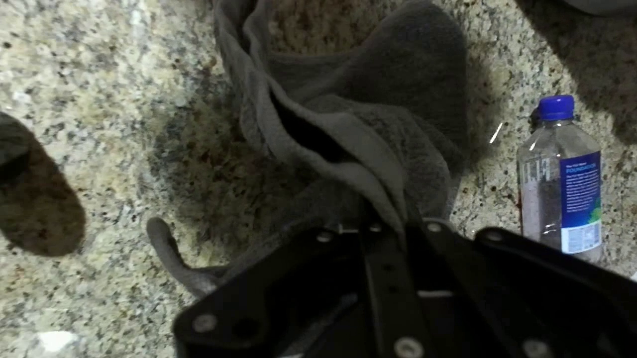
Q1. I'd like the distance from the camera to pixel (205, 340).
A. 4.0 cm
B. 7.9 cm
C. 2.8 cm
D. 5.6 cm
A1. B

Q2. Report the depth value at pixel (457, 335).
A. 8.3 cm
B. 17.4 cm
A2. A

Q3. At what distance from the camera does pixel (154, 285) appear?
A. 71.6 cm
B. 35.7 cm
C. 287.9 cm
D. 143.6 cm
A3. B

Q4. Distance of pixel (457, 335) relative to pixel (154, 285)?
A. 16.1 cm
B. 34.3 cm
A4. B

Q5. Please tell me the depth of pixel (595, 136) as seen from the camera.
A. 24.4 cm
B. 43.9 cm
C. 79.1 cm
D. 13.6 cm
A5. B

